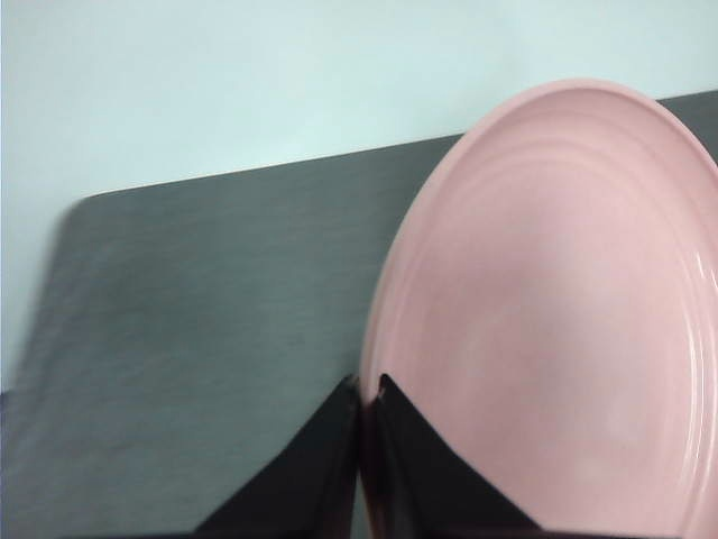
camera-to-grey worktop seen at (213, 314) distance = 24.9 in
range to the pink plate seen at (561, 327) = 7.9 in
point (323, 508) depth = 3.0 in
